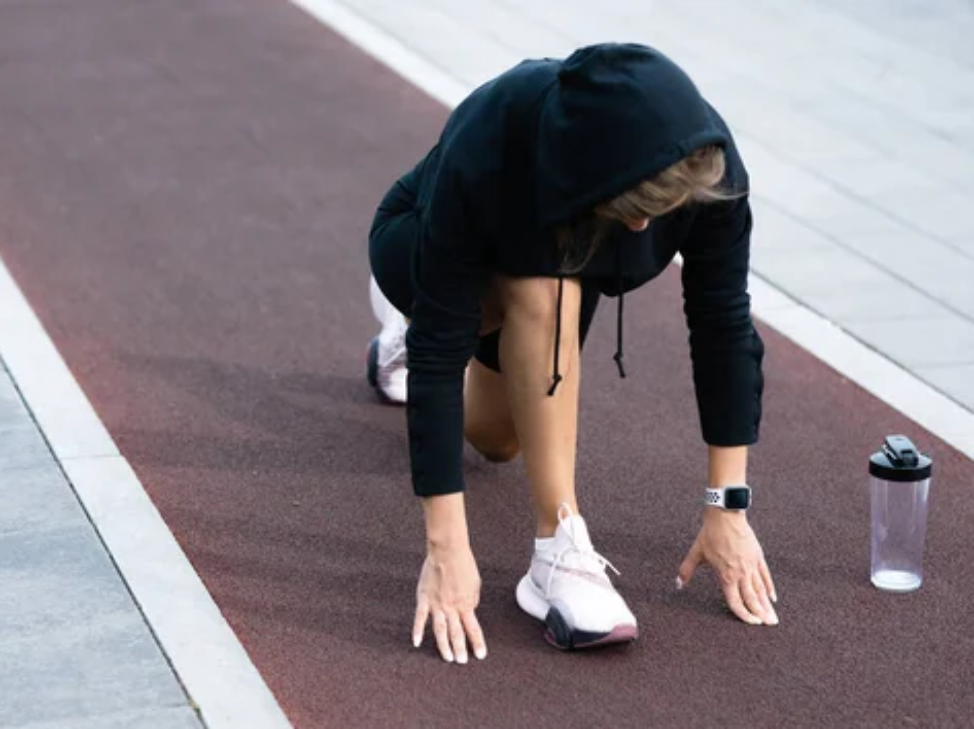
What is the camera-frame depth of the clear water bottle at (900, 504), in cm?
455.5
